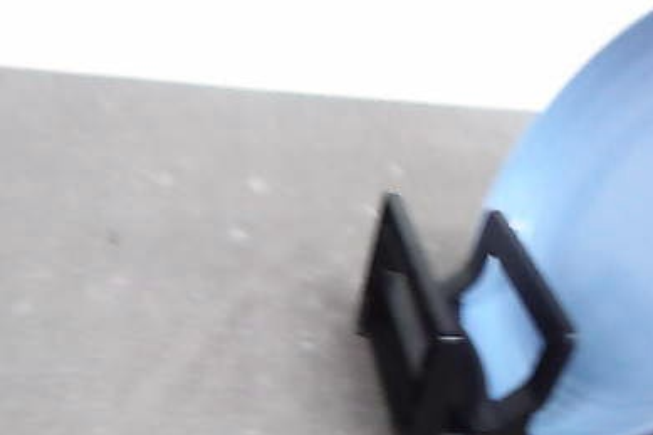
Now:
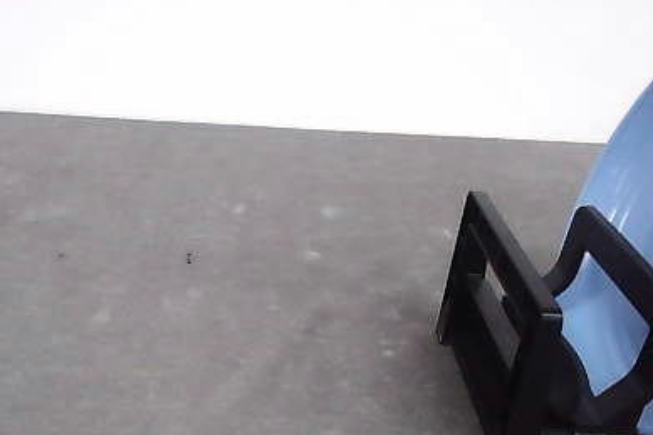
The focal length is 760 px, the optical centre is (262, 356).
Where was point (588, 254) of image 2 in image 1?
[494, 257]
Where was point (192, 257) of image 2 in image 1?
[117, 237]
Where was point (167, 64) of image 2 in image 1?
[91, 15]
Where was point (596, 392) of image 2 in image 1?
[494, 395]
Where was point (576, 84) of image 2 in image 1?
[503, 51]
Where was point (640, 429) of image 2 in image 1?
[533, 434]
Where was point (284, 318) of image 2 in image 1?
[209, 307]
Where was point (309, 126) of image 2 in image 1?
[240, 85]
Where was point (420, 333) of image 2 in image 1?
[339, 323]
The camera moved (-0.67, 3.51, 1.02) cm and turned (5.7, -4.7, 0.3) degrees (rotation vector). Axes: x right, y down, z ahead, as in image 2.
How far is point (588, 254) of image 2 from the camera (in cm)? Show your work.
In image 1: (494, 257)
Lens distortion: small
Without the rotation = (494, 257) rotated by (-5.7, 4.7, -0.3) degrees = (562, 330)
Shift in y = 330 - 254 = 76 px
Pixels from centre = 330 - 356 = -26 px
Depth = (focal length * move down - pixels from centre * move ahead) / shift = (760 * 3.51 - (-26) * 1.02) / 76 = (2667.6 - (-26.52)) / 76 = 2694.12 / 76 = 35.4 cm
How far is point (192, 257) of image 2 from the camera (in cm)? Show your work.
In image 1: (117, 237)
Lens distortion: small
Without the rotation = (117, 237) rotated by (-5.7, 4.7, -0.3) degrees = (182, 315)
Shift in y = 315 - 257 = 58 px
Pixels from centre = 315 - 356 = -41 px
Depth = (focal length * move down - pixels from centre * move ahead) / shift = (760 * 3.51 - (-41) * 1.02) / 58 = (2667.6 - (-41.82)) / 58 = 2709.42 / 58 = 46.7 cm
